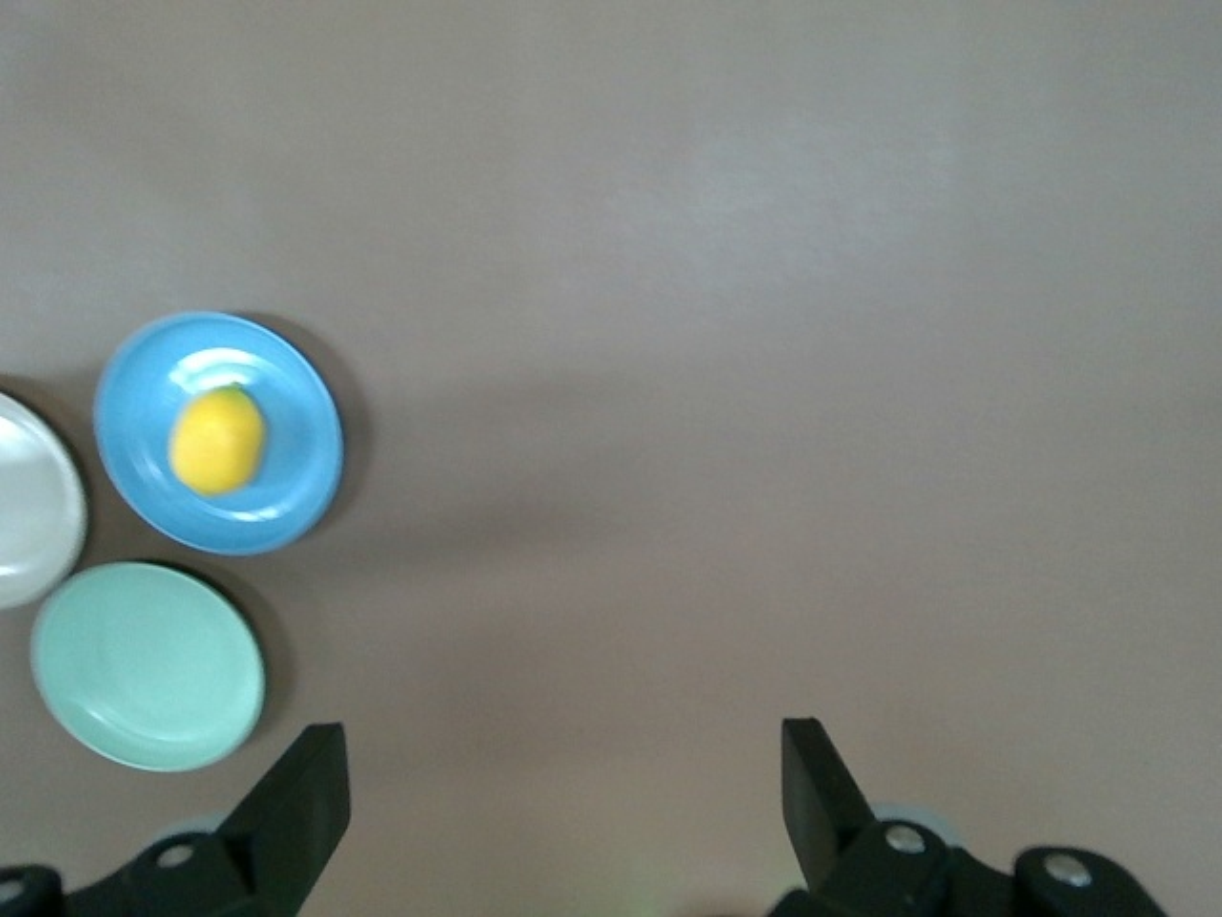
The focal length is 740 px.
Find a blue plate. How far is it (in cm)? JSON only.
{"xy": [188, 354], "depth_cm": 59.4}
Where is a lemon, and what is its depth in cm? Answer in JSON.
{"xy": [218, 434], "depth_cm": 54.8}
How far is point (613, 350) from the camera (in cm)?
59.2
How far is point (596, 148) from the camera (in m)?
0.562
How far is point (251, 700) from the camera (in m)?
0.640
